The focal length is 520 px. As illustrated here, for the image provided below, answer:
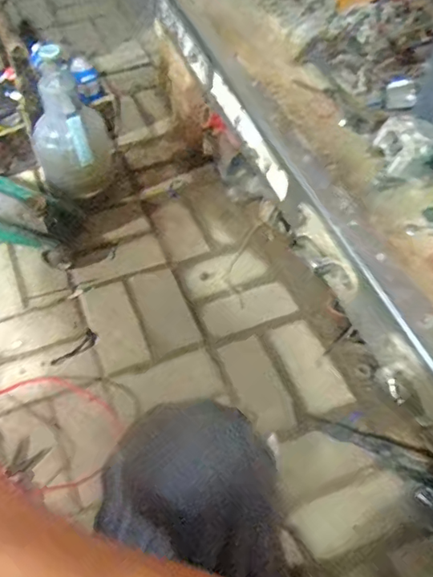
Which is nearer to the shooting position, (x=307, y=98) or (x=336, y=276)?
(x=336, y=276)

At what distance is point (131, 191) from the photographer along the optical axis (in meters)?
1.141

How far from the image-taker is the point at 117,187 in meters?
1.130

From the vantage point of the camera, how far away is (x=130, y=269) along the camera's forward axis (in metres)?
1.030

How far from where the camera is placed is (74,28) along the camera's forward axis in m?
1.548

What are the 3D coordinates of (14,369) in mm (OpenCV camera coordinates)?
(-363, 146, 898)

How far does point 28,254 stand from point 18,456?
40.3cm

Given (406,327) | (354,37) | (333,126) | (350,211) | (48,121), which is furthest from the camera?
(48,121)

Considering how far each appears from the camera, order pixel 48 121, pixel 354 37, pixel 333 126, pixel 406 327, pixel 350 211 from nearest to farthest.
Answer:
pixel 406 327, pixel 350 211, pixel 333 126, pixel 354 37, pixel 48 121

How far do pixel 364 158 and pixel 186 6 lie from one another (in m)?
0.580

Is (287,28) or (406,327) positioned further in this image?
(287,28)

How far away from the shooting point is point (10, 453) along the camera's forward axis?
0.815 meters

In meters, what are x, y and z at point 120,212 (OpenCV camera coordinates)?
(-0.207, -0.161, 1.111)

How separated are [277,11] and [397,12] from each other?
0.699 ft

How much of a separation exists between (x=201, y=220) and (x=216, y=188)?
81 millimetres

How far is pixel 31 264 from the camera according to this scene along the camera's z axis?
1004mm

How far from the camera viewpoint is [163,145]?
1.269 metres

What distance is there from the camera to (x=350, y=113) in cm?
82.8

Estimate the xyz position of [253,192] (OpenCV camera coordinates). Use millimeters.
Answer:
(74, -194, 1087)

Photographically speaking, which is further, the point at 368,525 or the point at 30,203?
the point at 30,203

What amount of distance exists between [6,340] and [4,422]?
6.16 inches

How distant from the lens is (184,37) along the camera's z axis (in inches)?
41.74

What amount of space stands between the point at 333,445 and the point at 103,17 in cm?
144.1
